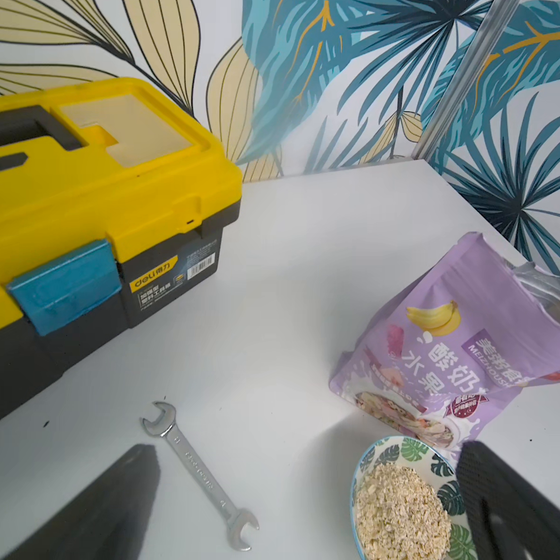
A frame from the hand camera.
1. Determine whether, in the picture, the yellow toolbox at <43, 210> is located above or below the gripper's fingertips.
above
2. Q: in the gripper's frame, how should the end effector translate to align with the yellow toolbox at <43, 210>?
6.9 in to the left, 1.1 in up
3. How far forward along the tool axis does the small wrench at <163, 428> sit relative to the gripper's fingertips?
5.9 in
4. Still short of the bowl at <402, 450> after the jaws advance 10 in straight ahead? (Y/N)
N
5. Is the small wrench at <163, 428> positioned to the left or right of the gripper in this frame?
left
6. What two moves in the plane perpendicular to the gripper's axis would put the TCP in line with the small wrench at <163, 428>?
5.5 in to the left, 7.0 in down
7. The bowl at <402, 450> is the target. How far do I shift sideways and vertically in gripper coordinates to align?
3.9 in to the right, 8.2 in down
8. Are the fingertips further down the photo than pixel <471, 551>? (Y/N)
N
